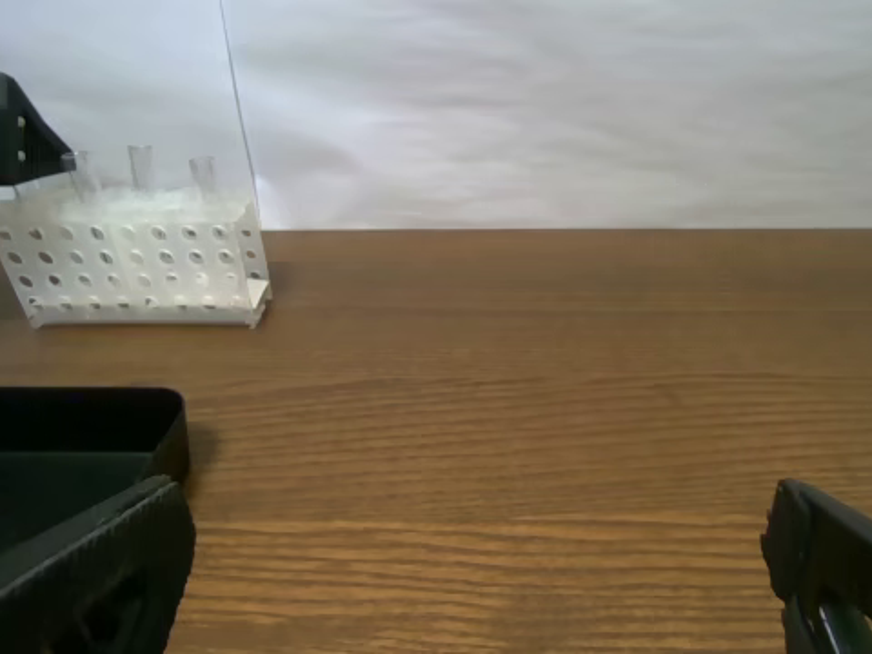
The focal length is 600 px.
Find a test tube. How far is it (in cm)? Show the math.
Position in the image: (86, 182)
Opposite edges: (73, 152), (91, 199)
Apparent span = sqrt((91 - 73)**2 + (199 - 152)**2) = 50 px
Real span ~ 3.6 cm
Depth = focal length * real span / apparent span = 600 * 3.6 / 50 = 43.2 cm
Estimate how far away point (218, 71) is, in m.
0.539
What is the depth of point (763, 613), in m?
0.266
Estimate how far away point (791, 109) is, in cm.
57.0
